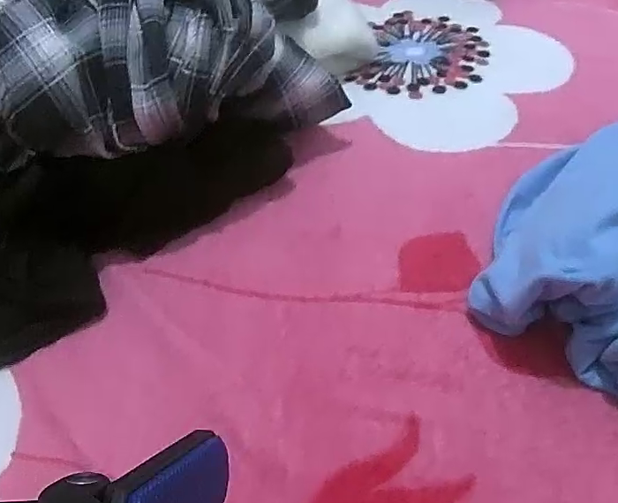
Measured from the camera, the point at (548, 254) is 280 millimeters away.
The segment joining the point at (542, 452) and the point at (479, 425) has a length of 32 millimeters.
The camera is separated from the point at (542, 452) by 283 millimeters.
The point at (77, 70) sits 303 millimeters from the camera.
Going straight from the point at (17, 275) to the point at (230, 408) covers 136 millimeters.
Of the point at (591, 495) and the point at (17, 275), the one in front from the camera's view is the point at (591, 495).
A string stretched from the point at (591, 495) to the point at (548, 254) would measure 113 millimeters.
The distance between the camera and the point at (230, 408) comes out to 312 millimeters.
